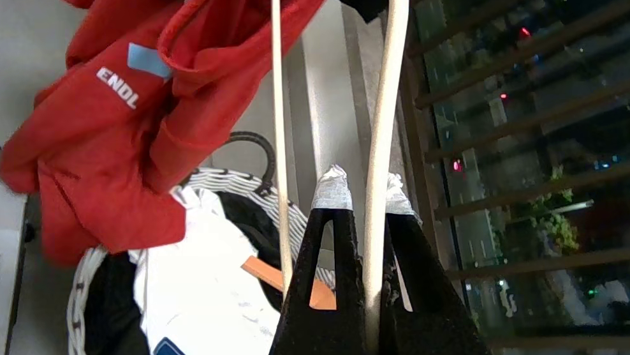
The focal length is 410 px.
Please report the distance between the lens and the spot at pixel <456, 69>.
86.6 cm.

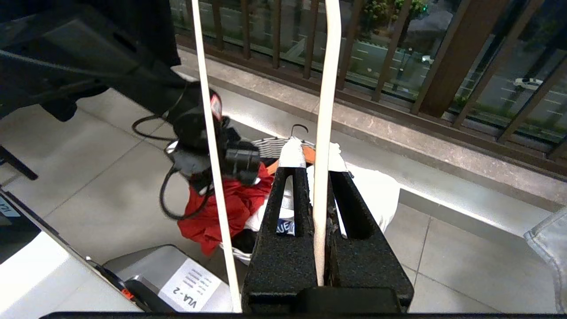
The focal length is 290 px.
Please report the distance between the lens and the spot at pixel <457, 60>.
75.3 cm.

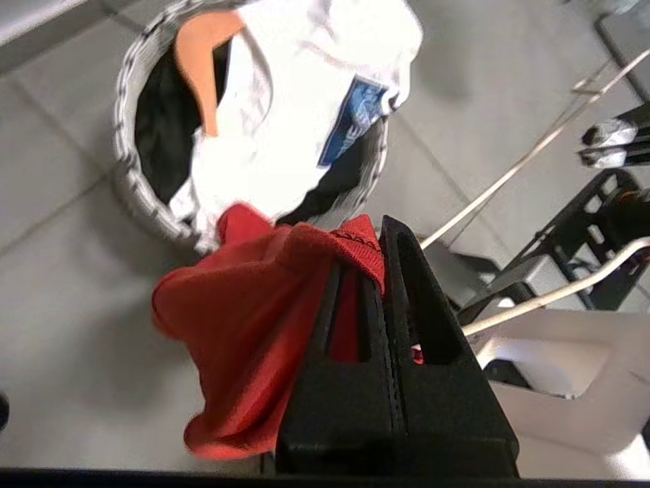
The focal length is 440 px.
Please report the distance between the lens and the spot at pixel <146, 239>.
87.1 cm.

